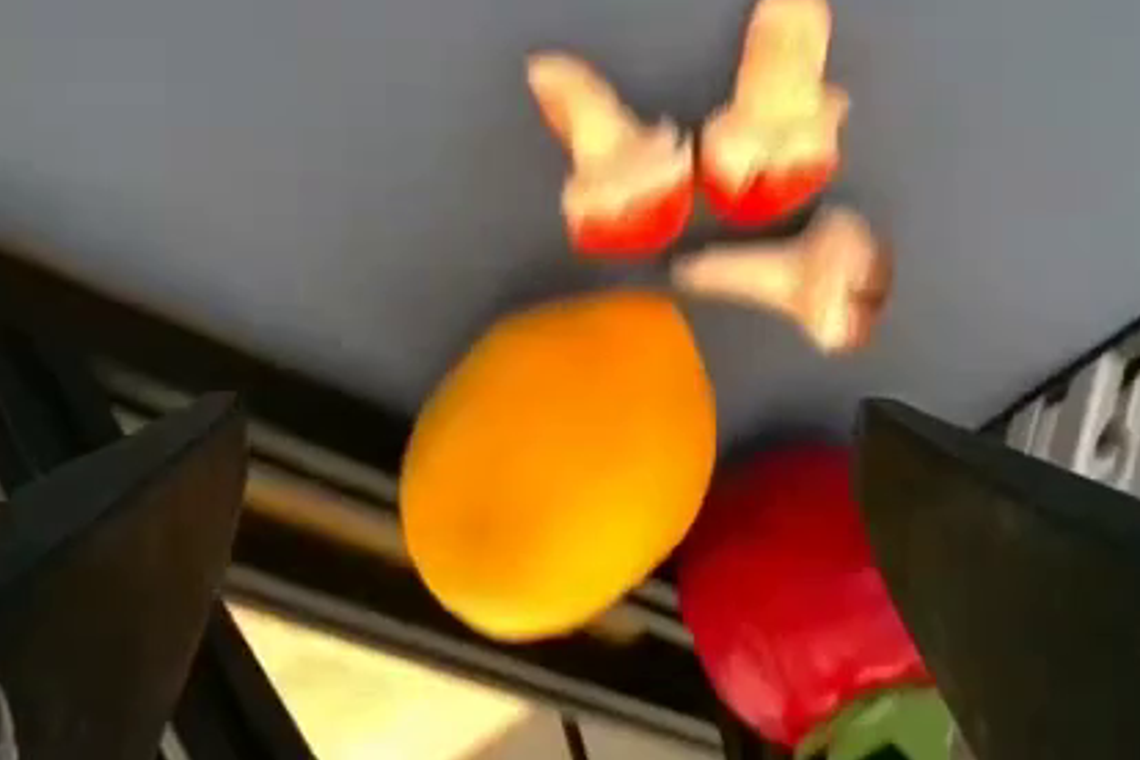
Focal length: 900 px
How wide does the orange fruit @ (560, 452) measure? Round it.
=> 3in
